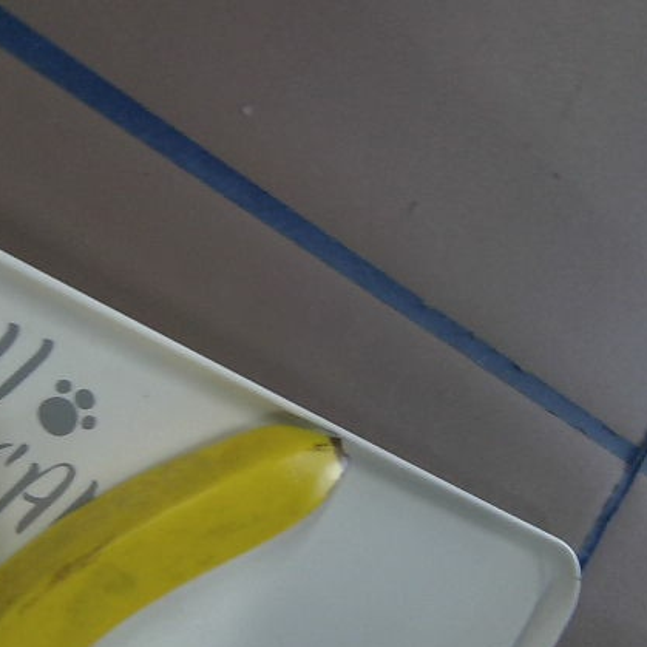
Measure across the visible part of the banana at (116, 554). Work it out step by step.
Real size: about 3.9 cm
Endpoints: (84, 505), (148, 602)
Size in the image = sqrt((148 - 84)^2 + (602 - 505)^2) = 116 px
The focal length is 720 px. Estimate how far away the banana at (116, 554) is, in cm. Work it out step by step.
Distance = focal length * real size / size in the image = 720 * 3.9 / 116 = 24.2 cm
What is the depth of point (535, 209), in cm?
30.9
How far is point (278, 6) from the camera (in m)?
0.245
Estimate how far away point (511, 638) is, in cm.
35.5
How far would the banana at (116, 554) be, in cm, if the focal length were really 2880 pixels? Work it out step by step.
Distance = focal length * real size / size in the image = 2880 * 3.9 / 116 = 96.8 cm
